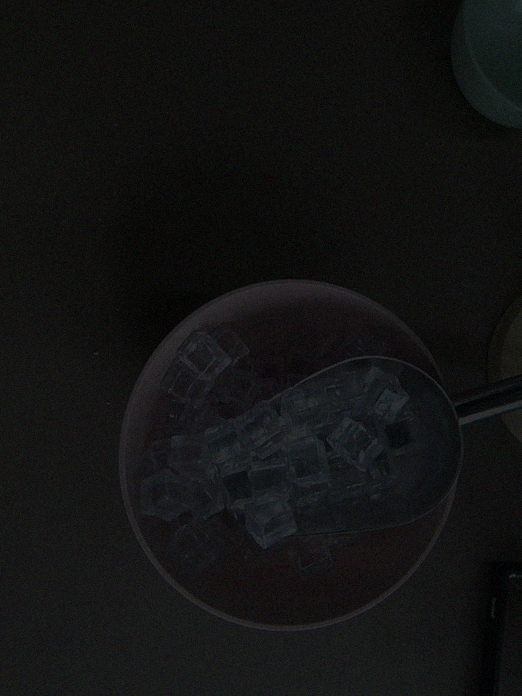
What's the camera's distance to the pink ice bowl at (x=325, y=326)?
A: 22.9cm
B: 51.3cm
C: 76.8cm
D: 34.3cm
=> D
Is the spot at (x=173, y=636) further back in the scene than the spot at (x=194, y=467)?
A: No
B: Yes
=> B
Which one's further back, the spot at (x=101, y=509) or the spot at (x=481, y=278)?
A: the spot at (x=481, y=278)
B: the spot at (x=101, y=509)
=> A
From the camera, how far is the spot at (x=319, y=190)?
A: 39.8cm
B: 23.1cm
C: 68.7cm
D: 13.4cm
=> A
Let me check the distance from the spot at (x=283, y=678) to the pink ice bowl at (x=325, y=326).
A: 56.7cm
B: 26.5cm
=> B
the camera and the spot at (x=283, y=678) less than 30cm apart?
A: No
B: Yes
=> A
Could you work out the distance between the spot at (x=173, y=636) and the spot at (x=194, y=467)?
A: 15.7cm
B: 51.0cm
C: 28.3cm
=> A
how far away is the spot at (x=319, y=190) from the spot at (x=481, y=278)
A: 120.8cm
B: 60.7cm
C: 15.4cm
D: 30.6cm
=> C
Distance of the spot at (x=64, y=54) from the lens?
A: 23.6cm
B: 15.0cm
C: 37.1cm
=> C
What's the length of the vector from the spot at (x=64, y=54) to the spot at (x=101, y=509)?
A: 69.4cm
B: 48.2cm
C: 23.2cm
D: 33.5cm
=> D
